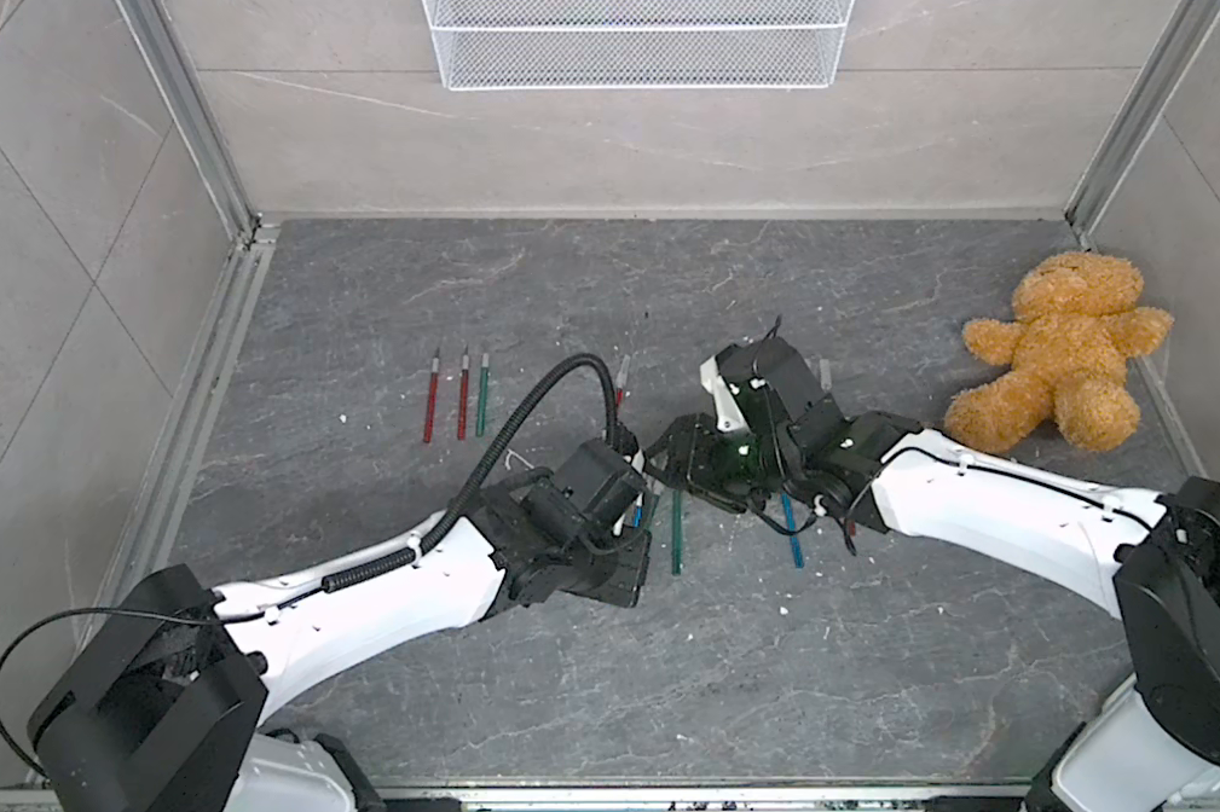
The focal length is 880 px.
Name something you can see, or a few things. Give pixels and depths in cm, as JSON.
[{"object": "white wire mesh basket", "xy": [502, 22], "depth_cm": 89.6}]
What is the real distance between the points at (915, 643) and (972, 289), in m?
0.486
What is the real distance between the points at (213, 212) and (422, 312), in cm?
35.0
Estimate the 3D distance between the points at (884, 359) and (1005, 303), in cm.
18.8
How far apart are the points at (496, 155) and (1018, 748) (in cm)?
89.9
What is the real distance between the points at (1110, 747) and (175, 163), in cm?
113.7
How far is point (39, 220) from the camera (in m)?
0.851
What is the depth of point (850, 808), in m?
0.782
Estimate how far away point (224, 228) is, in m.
1.243
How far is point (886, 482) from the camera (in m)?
0.608
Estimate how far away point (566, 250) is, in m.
1.201
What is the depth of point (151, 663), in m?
0.471
